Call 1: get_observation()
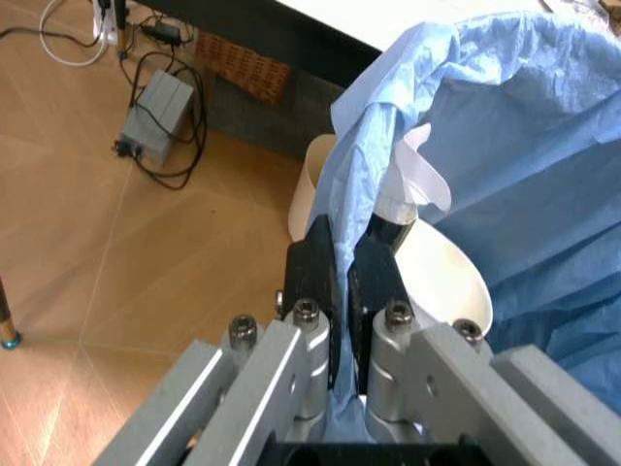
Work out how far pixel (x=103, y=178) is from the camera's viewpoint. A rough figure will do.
Maybe 36 inches.
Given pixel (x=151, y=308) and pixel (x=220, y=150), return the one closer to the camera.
Should be pixel (x=151, y=308).
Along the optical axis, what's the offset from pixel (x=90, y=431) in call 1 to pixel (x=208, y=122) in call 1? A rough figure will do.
17 inches farther.
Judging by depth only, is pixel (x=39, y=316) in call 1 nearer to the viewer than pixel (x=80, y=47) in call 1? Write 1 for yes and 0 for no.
1
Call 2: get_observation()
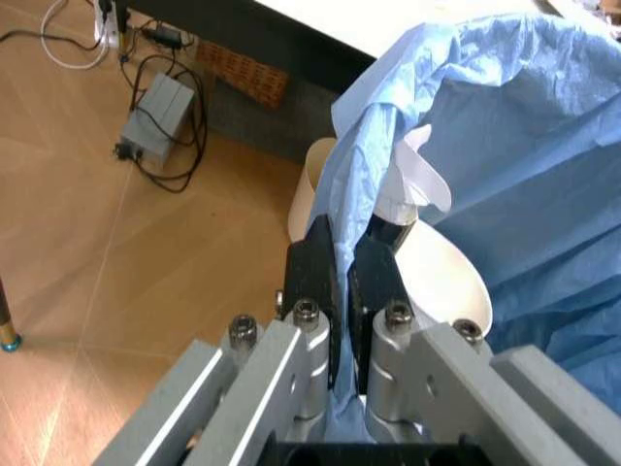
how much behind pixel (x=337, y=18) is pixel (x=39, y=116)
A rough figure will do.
by 27 inches
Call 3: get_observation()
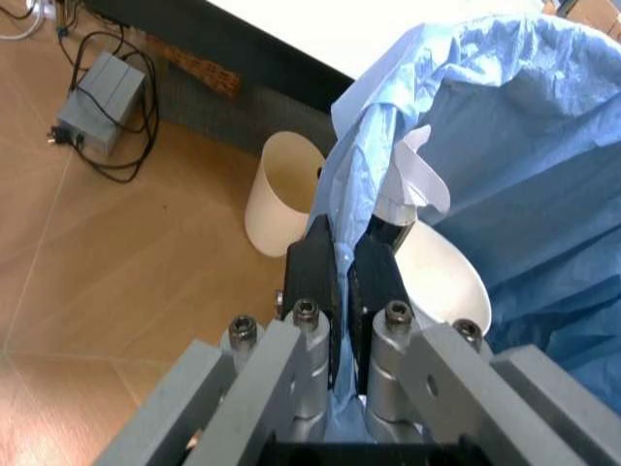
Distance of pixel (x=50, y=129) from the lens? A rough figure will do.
Somewhere near 34 inches.
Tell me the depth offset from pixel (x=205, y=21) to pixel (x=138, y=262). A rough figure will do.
Pixel (x=138, y=262) is 26 inches farther back.
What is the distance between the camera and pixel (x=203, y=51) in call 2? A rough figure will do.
Maybe 39 inches.
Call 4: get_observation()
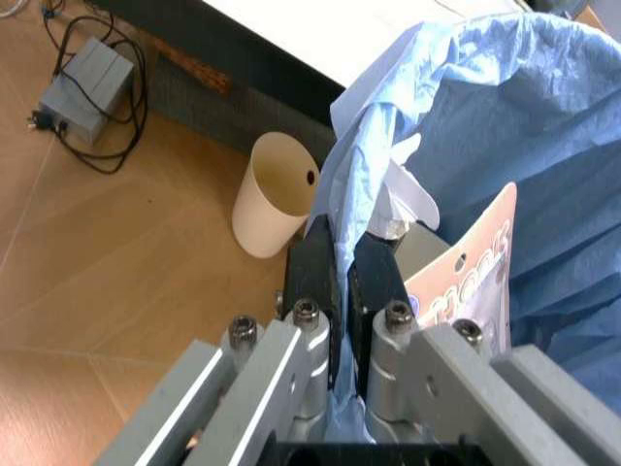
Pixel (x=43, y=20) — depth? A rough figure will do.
It's about 37 inches away.
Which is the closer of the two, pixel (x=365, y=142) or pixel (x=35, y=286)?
Pixel (x=365, y=142).
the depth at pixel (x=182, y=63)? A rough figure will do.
Somewhere near 38 inches.
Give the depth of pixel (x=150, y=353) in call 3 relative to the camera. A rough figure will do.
Approximately 31 inches.
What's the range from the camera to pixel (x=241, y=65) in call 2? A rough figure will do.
Looks like 39 inches.
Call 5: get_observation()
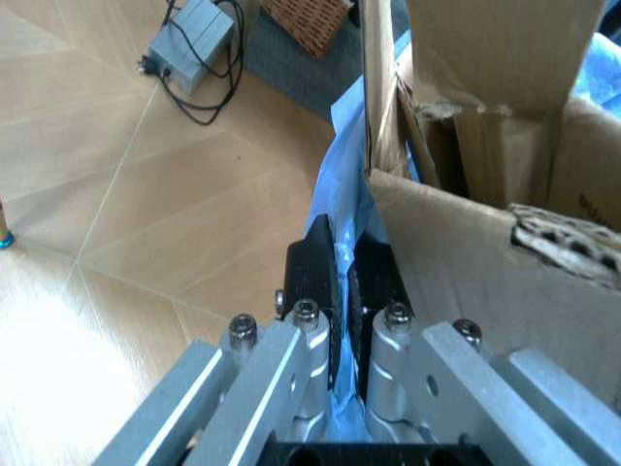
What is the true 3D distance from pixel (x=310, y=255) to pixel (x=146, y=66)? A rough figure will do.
Straight line: 37 inches.
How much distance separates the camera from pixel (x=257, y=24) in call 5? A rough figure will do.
It's about 37 inches away.
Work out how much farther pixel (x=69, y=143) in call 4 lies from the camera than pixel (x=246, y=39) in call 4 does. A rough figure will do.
Roughly 26 inches.
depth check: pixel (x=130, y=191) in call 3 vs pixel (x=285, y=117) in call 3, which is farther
Pixel (x=285, y=117) in call 3 is more distant.
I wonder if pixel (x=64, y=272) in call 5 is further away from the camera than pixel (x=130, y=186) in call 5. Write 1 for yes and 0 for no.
0
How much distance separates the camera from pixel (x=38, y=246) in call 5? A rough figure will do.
Roughly 25 inches from the viewpoint.
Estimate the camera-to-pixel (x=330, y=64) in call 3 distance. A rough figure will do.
About 9 inches from the camera.
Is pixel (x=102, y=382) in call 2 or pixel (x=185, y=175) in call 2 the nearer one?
That's pixel (x=102, y=382) in call 2.
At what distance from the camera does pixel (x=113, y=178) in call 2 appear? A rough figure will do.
36 inches.
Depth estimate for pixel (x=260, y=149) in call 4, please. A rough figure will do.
36 inches or so.
